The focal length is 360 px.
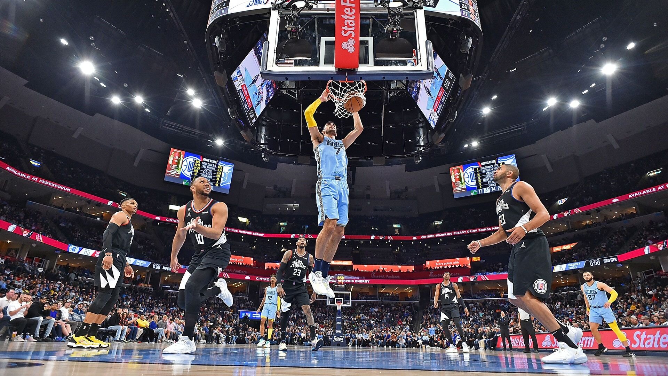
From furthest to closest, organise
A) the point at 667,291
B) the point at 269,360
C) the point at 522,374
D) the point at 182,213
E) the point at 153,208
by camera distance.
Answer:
the point at 153,208 → the point at 667,291 → the point at 182,213 → the point at 269,360 → the point at 522,374

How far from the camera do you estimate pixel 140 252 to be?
92.1 ft

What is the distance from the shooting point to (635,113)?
85.7 feet

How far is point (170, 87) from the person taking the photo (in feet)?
70.0

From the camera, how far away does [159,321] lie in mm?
15516

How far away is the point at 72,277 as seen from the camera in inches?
843

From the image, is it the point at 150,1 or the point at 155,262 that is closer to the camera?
the point at 150,1

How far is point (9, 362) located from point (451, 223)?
3614 centimetres

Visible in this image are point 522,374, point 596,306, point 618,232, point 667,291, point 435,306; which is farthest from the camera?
point 618,232

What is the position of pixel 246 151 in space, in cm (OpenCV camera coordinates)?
(-728, -298, 3000)

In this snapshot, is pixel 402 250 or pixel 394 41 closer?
pixel 394 41

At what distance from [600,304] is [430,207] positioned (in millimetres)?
30611

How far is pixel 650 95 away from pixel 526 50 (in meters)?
13.7

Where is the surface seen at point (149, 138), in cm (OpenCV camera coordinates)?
(-1597, -429, 3134)

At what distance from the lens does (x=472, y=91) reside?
16.6 meters

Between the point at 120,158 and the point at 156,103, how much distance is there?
10.2 m

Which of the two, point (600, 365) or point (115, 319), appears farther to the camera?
point (115, 319)

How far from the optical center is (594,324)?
7.95m

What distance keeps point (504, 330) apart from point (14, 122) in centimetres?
3242

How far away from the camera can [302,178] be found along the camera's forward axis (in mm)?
38000

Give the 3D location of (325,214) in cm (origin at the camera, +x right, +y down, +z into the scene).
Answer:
(-12, 37, 503)

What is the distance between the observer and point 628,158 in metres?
27.6

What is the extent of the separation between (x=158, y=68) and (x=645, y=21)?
2370 centimetres
